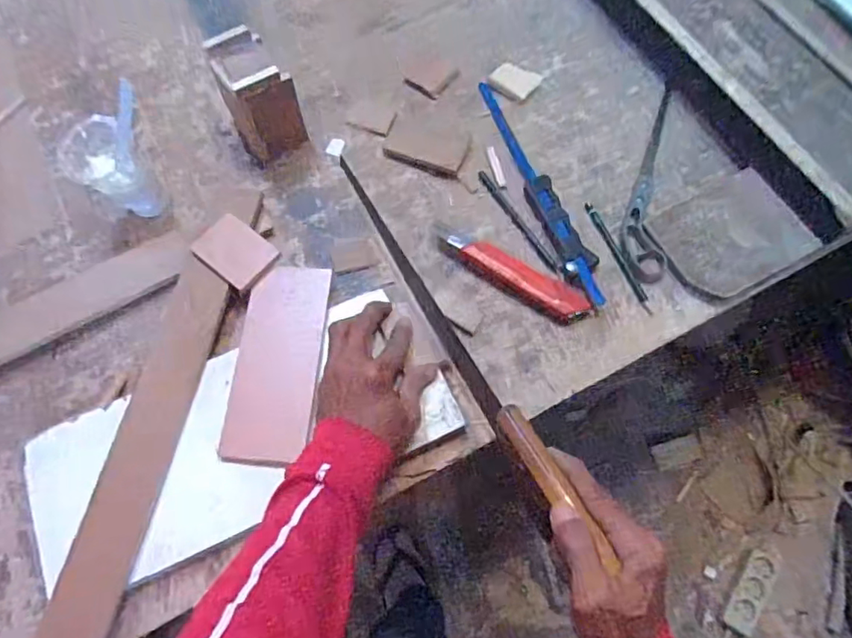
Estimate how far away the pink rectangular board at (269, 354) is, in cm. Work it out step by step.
Edge pixels: (299, 267), (259, 464)
Real span across the view ≈ 18.3 cm
Span in the image = sqrt((299 - 259)^2 + (464 - 267)^2) = 201 px
Focal length ≈ 530 px
Depth = focal length * real span / span in the image = 530 * 18.3 / 201 = 48.3 cm
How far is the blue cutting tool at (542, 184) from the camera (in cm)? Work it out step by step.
Edge pixels: (480, 92), (605, 303)
Real span across the view ≈ 26.3 cm
Span in the image = sqrt((605 - 480)^2 + (303 - 92)^2) = 245 px
Depth = focal length * real span / span in the image = 530 * 26.3 / 245 = 56.9 cm
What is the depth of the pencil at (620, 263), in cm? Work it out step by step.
Edge pixels: (586, 202), (651, 313)
Real span across the view ≈ 13.0 cm
Span in the image = sqrt((651 - 586)^2 + (313 - 202)^2) = 129 px
Depth = focal length * real span / span in the image = 530 * 13.0 / 129 = 53.4 cm
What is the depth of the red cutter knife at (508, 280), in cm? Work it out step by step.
Edge pixels: (439, 235), (585, 317)
Real span across the view ≈ 16.5 cm
Span in the image = sqrt((585 - 439)^2 + (317 - 235)^2) = 167 px
Depth = focal length * real span / span in the image = 530 * 16.5 / 167 = 52.4 cm
